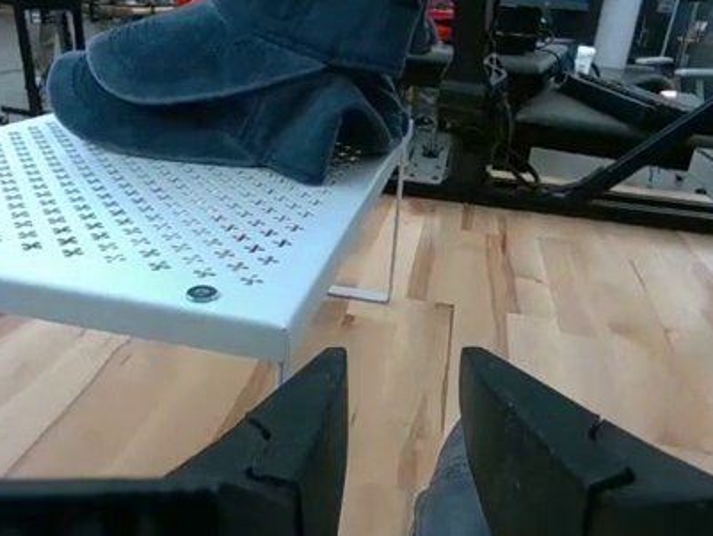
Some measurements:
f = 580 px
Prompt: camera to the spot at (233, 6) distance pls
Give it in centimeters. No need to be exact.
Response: 30 cm

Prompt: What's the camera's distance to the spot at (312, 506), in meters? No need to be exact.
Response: 0.07 m

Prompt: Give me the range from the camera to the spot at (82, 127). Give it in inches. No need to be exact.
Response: 13 in

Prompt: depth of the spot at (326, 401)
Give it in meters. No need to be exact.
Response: 0.08 m

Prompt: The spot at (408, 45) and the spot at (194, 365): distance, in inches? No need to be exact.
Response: 9 in

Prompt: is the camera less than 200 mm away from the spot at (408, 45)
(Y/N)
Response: N

